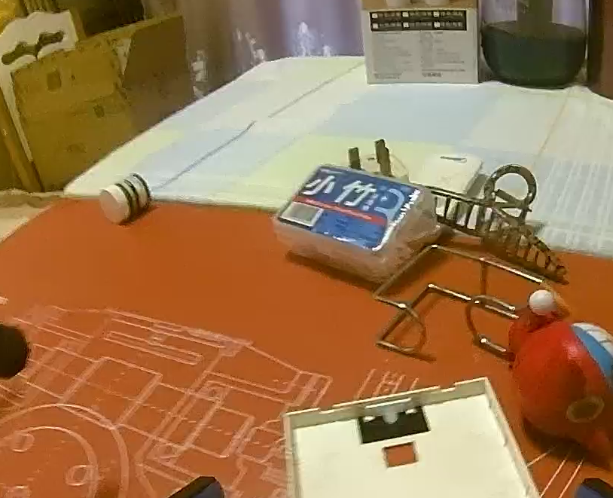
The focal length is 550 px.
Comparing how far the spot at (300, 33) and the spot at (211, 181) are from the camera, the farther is the spot at (300, 33).
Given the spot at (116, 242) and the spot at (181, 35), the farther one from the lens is the spot at (181, 35).
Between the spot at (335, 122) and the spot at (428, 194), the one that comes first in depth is the spot at (428, 194).
